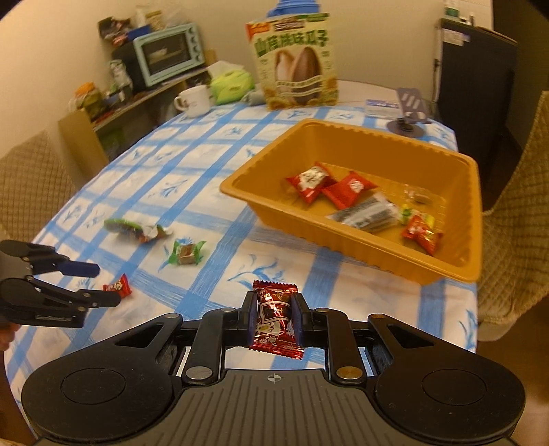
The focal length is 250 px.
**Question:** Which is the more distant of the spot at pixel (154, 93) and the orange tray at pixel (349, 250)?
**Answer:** spot at pixel (154, 93)

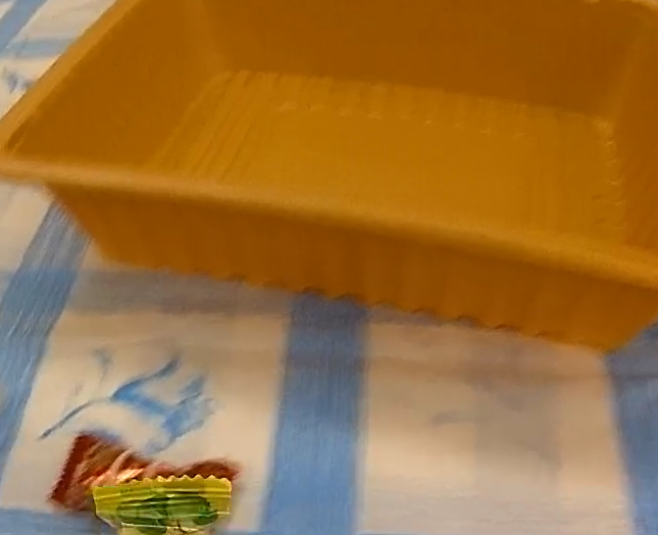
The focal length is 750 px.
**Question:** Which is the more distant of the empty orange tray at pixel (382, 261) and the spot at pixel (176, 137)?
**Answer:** spot at pixel (176, 137)

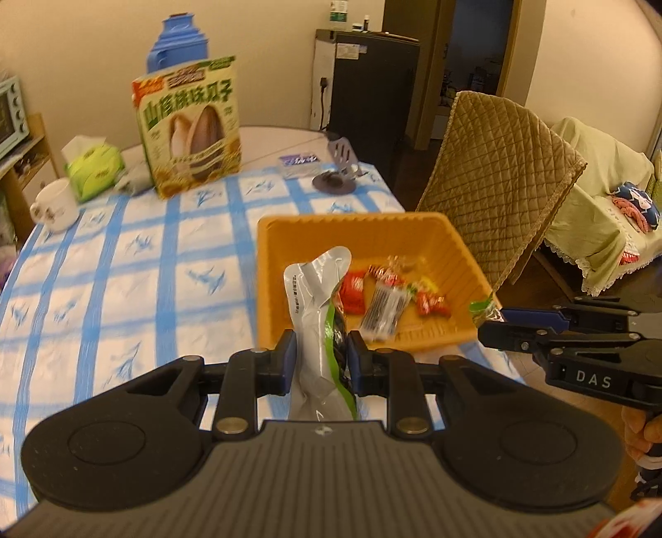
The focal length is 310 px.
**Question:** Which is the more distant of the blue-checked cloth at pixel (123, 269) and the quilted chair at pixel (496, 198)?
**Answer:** quilted chair

